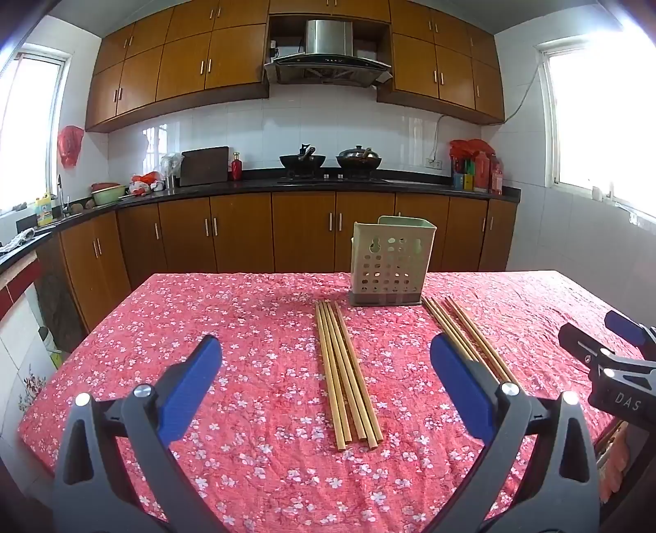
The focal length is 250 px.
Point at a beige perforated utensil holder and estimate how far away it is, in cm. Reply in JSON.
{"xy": [390, 263], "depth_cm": 39.4}
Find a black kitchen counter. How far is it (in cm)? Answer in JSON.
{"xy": [328, 187], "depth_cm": 141.5}
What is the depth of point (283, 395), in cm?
24.1
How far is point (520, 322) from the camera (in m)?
0.35
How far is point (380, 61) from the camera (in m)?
1.50
